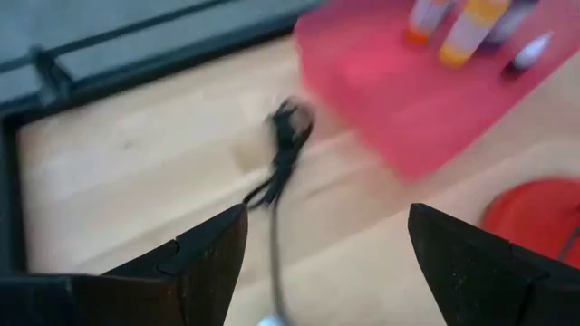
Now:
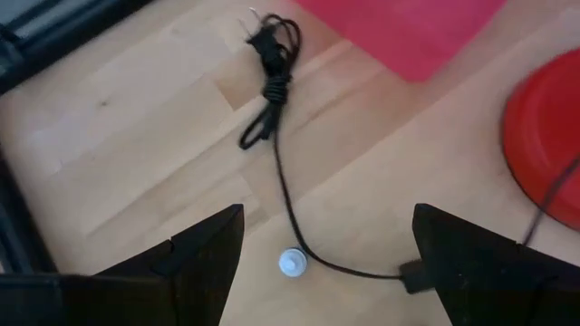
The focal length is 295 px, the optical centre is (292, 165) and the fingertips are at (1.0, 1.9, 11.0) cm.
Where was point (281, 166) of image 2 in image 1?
[276, 231]
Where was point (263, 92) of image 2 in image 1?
[273, 162]
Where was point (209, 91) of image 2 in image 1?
[223, 154]
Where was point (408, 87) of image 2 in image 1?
[401, 182]
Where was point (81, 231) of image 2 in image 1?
[72, 260]
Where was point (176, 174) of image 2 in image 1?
[176, 222]
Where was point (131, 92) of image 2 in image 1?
[155, 140]
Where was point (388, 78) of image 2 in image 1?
[384, 171]
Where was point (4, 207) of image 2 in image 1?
[7, 222]
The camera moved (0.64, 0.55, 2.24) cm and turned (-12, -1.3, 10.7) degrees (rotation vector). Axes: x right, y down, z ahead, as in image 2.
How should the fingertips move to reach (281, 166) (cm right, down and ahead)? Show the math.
Match in image 1: (276, 231)
Lens distortion: small
Without the rotation = (276, 231) rotated by (12, 1.3, -10.7) degrees = (290, 170)
Disparity in x = 290 − 281 = 9 px, too small to triangulate
Estimated depth ≈ 23.4 cm
Right of the camera = (x − centre x) × depth ÷ focal length = (281 − 292) × 23.4 ÷ 295 = -0.9 cm
Down from the camera = (y − centre y) × depth ÷ focal length = (166 − 165) × 23.4 ÷ 295 = 0.1 cm
Offset = (right, down, depth) − fingertips = (-0.9, 0.1, 23.4) − (1.0, 1.9, 11.0) = (-1.9, -1.8, 12.4) cm
Would the fingertips close on that exact spot? no
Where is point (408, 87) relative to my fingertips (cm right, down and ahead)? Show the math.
Match in image 1: (401, 182)
Lens distortion: small, but there's too little parallax to triangulate reliably
Estimated depth ≈ 24.5 cm
Right of the camera = (x − centre x) × depth ÷ focal length = (408 − 292) × 24.5 ÷ 295 = 9.6 cm
Down from the camera = (y − centre y) × depth ÷ focal length = (87 − 165) × 24.5 ÷ 295 = -6.5 cm
Offset = (right, down, depth) − fingertips = (9.6, -6.5, 24.5) − (1.0, 1.9, 11.0) = (8.6, -8.4, 13.5) cm
Would the fingertips close on that exact spot? no
